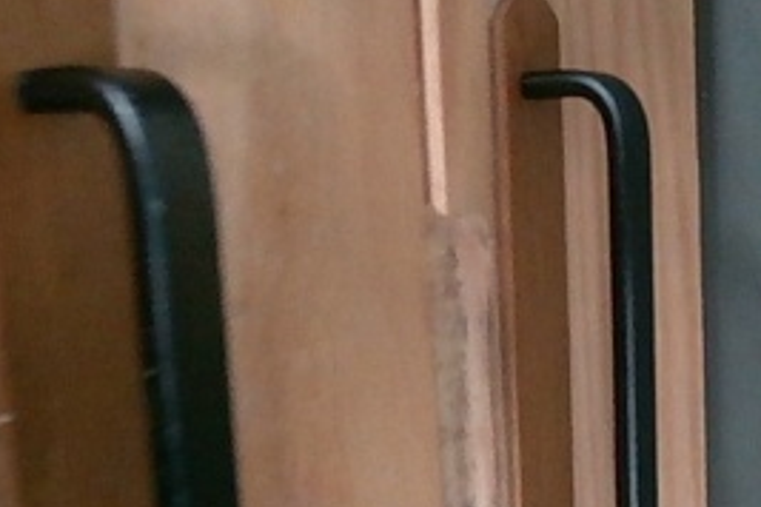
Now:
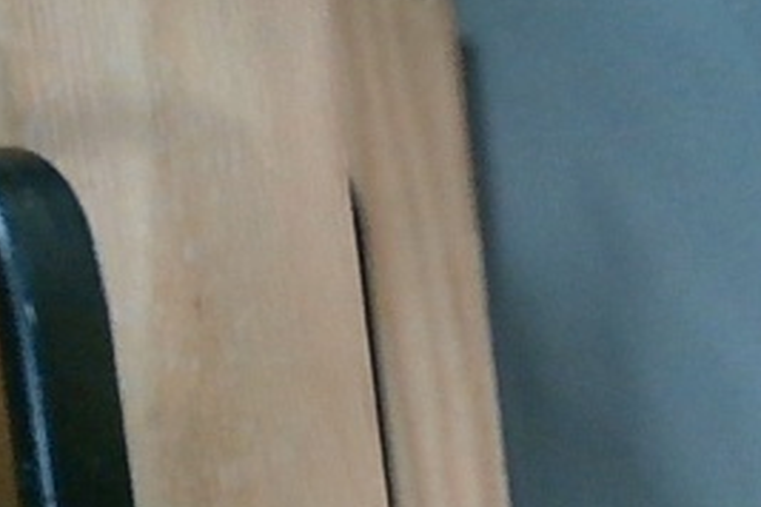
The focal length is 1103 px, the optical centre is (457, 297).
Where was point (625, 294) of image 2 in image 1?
out of view
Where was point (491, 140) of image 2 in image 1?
[729, 63]
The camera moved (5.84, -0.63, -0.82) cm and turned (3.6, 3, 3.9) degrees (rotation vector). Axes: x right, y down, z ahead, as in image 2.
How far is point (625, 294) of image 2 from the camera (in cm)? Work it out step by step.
Match in image 1: out of view, so can't triangulate
Depth ≈ 38.9 cm
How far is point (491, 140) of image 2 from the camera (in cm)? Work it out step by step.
Match in image 1: (729, 63)
Lens distortion: small
Without the rotation = (729, 63) rotated by (-3.6, -3, -3.9) degrees = (652, 121)
Parallax in x = 652 - 491 = 161 px
Pixels from centre = 652 - 457 = 195 px
Depth = (focal length × move right - pixels from centre × move ahead) / parallax = (1103 × 5.84 - 195 × (-0.82)) / 161 = (6441.52 - (-159.9)) / 161 = 6601.42 / 161 = 41.0 cm
